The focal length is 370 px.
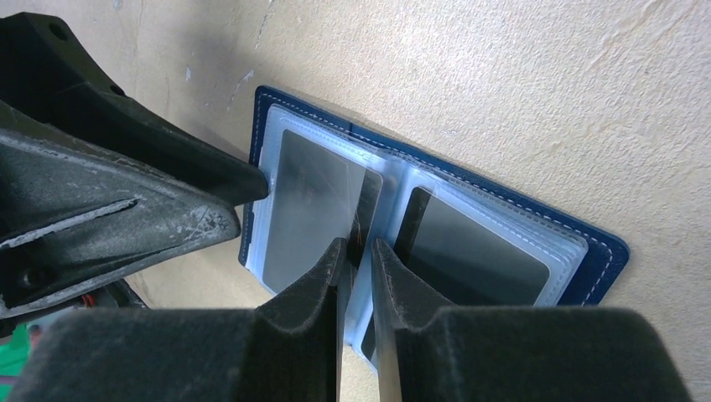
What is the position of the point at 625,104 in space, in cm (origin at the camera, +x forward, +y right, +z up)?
(9.6, 7.0, 2.7)

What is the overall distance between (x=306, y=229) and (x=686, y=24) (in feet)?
0.47

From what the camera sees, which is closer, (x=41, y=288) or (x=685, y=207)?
(x=685, y=207)

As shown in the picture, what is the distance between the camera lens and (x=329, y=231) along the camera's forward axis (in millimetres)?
159

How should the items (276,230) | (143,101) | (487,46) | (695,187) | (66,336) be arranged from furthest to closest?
(143,101), (276,230), (487,46), (695,187), (66,336)

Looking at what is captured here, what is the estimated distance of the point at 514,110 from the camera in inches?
4.42

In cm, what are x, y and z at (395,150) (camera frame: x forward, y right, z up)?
(13.8, 1.2, 2.2)

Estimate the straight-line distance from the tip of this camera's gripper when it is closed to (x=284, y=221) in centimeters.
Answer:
4.4

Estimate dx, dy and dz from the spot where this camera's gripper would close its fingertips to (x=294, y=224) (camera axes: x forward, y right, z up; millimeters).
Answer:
(21, -30, 7)

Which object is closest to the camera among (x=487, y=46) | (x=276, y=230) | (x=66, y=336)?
(x=66, y=336)

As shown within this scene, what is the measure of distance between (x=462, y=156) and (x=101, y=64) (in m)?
0.28

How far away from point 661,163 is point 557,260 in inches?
1.45

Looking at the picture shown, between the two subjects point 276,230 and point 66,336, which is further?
point 276,230

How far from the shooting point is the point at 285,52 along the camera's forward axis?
161 mm

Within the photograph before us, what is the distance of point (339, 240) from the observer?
0.14 meters

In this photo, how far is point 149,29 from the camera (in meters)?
0.22

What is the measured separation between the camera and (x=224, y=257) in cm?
23.3

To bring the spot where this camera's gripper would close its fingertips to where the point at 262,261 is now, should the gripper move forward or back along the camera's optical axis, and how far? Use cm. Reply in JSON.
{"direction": "forward", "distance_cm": 4.3}

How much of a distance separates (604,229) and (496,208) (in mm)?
31

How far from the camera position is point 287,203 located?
0.17m

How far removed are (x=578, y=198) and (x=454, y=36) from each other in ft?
0.21

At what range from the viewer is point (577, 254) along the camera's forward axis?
10.7cm

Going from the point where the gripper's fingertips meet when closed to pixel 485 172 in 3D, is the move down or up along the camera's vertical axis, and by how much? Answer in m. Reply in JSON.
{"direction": "up", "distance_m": 0.027}

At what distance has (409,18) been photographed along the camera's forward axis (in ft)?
0.41

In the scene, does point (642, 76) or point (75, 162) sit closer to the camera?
point (642, 76)

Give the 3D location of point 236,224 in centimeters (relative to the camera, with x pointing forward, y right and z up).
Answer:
(13.1, -4.6, -0.6)

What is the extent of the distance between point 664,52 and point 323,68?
112 millimetres
